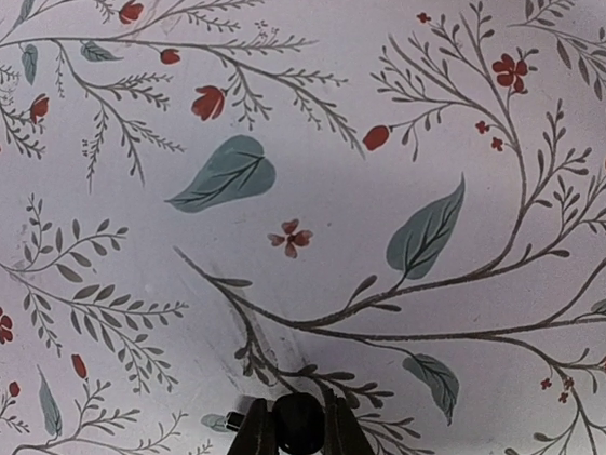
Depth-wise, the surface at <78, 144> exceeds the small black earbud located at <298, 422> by 21 millimetres.
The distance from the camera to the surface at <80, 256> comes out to 112 millimetres.
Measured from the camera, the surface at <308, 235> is 104 millimetres away.
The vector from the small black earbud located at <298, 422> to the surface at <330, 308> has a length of 34 millimetres.
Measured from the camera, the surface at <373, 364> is 101 millimetres away.
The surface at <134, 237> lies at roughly 110 millimetres from the camera.
